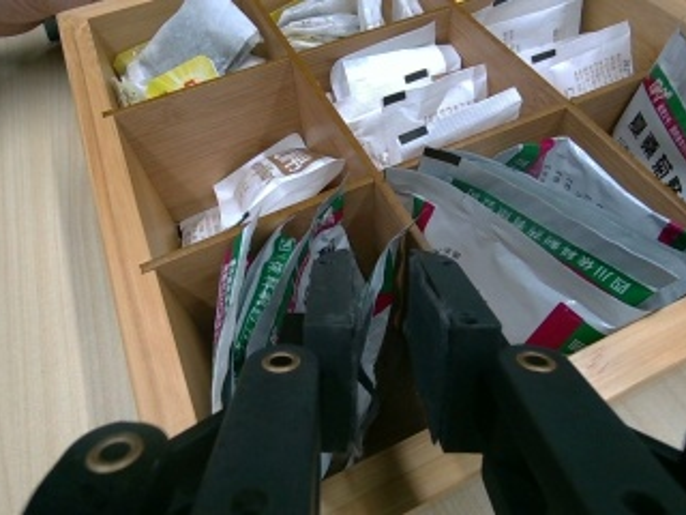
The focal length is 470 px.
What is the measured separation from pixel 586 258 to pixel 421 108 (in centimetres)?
8.0

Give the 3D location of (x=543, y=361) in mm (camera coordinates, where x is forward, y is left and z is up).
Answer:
(68, -29, -15)

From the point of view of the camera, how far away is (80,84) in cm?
17.1

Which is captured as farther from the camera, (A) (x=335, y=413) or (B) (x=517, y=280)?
(B) (x=517, y=280)

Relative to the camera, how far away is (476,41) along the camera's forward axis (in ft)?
0.593

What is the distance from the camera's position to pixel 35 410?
0.180 meters

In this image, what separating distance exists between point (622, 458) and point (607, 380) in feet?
0.200

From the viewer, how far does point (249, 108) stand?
0.182 metres

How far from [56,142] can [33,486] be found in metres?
0.184

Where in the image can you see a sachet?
[374, 312]

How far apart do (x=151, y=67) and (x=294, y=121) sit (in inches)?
2.71

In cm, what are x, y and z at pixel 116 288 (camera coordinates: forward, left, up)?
(12.2, 5.9, -0.8)

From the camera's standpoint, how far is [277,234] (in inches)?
4.98

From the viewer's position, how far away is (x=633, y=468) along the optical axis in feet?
0.159

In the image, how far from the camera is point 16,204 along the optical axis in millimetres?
239

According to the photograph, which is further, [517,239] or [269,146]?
[269,146]

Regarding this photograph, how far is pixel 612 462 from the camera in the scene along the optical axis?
49 mm

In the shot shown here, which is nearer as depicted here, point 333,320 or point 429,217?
point 333,320
